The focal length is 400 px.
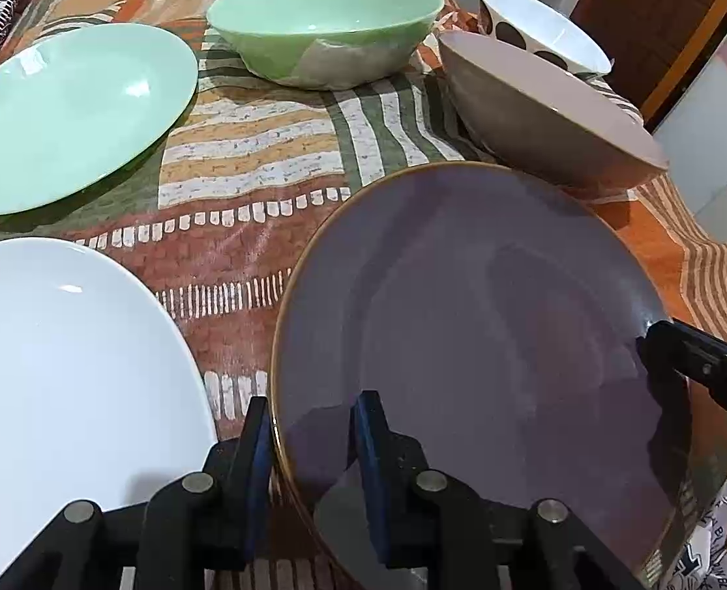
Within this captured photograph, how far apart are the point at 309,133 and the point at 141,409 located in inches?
5.53

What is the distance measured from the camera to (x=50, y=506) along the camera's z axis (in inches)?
3.57

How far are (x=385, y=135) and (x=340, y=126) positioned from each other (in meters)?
0.022

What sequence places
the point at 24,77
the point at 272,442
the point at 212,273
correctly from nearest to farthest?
1. the point at 272,442
2. the point at 212,273
3. the point at 24,77

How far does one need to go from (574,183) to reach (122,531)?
225 mm

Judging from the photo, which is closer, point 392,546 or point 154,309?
point 392,546

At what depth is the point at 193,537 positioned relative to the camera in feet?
0.195

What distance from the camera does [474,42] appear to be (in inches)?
8.61

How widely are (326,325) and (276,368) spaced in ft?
0.078

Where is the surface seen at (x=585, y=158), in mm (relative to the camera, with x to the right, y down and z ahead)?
(104, -63, 159)

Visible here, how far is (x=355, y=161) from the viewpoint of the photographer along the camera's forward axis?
17.2 cm

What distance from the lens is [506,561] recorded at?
0.216ft

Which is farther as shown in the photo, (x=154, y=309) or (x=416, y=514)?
(x=154, y=309)

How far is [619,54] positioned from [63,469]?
230.6cm

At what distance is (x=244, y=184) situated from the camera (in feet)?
0.539

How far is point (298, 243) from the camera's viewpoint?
0.155m

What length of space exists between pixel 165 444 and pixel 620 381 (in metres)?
0.185

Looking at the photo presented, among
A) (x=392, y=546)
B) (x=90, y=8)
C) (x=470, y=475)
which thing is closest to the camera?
(x=392, y=546)

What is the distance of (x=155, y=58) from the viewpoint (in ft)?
0.673

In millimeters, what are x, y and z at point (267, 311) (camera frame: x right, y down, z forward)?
(-35, 6, 144)

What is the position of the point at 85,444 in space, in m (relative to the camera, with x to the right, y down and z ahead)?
(-0.092, 0.051, 0.104)

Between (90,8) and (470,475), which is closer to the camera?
(470,475)

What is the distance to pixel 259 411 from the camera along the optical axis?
0.339 feet
